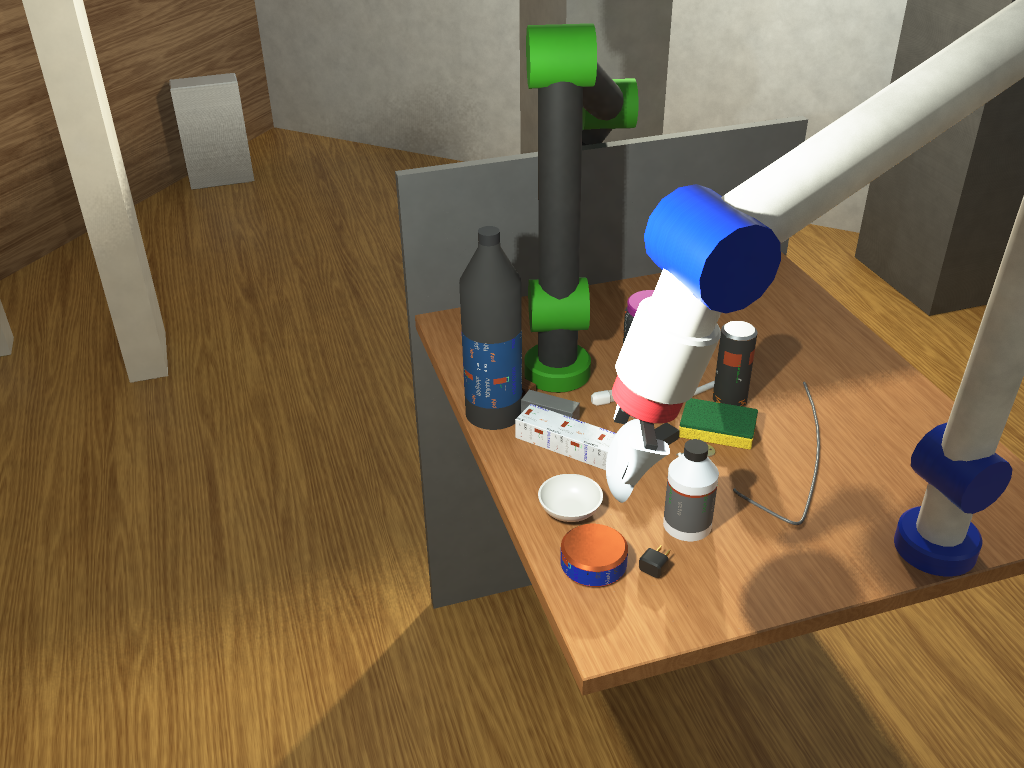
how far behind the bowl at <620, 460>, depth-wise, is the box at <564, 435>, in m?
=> About 0.52 meters.
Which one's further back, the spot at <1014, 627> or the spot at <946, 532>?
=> The spot at <1014, 627>.
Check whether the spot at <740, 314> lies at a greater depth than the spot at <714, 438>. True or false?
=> True.
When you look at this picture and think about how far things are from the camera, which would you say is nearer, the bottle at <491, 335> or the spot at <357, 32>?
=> The bottle at <491, 335>.
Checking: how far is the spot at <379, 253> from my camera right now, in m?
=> About 3.61 meters.
